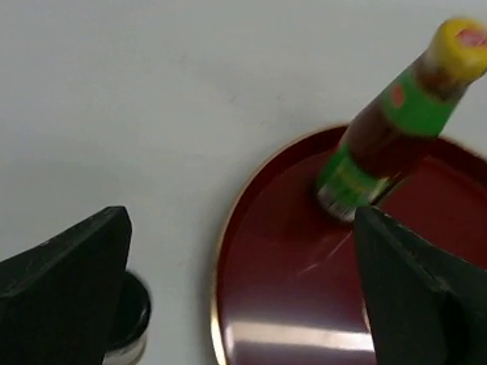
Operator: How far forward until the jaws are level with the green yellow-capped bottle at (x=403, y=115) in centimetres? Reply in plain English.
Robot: 12.3 centimetres more.
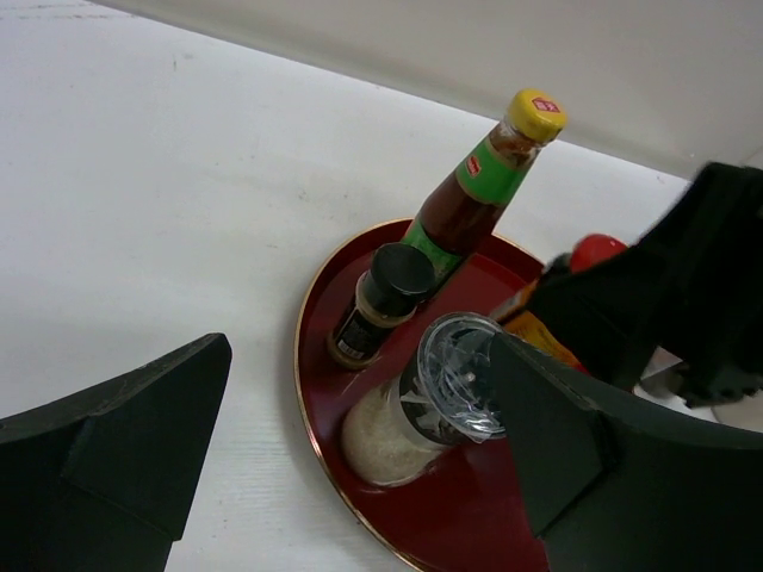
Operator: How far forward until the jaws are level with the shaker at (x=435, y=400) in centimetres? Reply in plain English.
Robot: 1.0 centimetres more.
